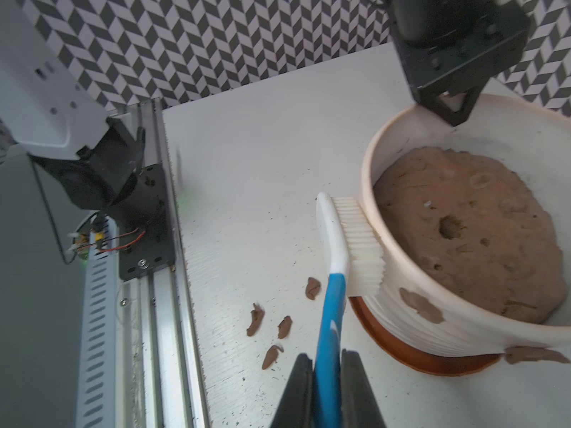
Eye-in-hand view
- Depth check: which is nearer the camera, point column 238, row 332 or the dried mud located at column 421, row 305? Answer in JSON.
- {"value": "dried mud located at column 421, row 305"}
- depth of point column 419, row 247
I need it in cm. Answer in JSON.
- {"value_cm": 19.2}
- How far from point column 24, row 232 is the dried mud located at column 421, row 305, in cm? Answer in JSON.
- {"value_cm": 54.0}
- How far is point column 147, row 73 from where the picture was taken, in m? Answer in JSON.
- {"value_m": 0.517}
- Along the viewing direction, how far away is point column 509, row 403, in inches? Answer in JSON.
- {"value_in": 8.5}
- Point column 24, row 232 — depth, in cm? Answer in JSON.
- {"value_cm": 39.8}
